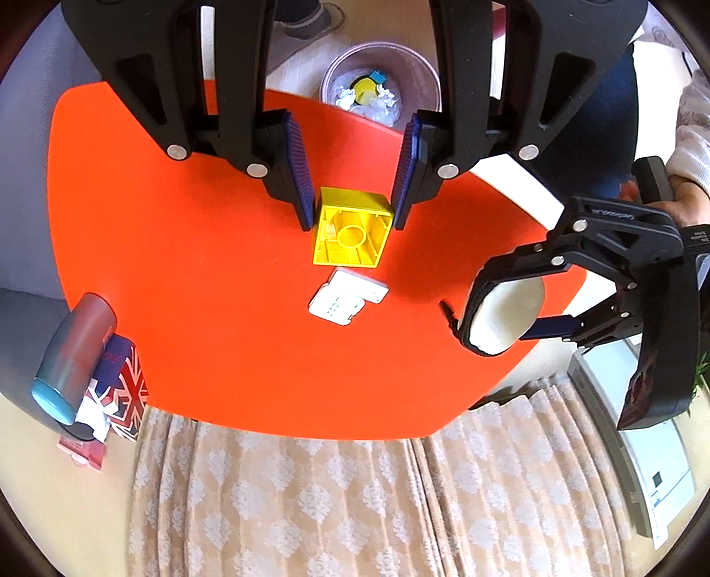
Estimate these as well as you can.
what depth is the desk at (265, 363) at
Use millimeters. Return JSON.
{"result_mm": 328}
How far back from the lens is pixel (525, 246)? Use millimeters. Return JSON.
{"result_mm": 129}
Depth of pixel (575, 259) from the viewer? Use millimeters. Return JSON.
{"result_mm": 107}
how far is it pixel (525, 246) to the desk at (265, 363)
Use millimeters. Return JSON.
{"result_mm": 312}
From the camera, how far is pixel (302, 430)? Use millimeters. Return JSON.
{"result_mm": 463}
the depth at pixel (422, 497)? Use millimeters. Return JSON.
{"result_mm": 874}
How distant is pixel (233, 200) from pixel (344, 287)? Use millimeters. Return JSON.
{"result_mm": 129}
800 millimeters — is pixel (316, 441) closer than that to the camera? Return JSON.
{"result": false}
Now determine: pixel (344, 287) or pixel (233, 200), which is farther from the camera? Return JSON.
{"result": "pixel (344, 287)"}
